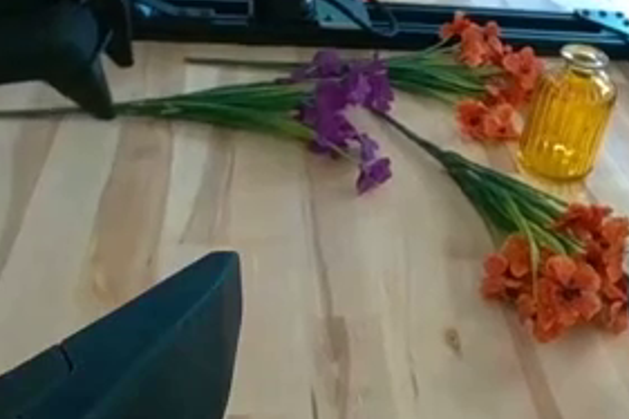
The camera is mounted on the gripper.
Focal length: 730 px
> how long is the yellow vase at 571,108 actually, not in the image
104 mm
> Please work out how wide the yellow vase at 571,108 is.
59 mm
> How far from the camera would you say the yellow vase at 571,108 is?
542 mm
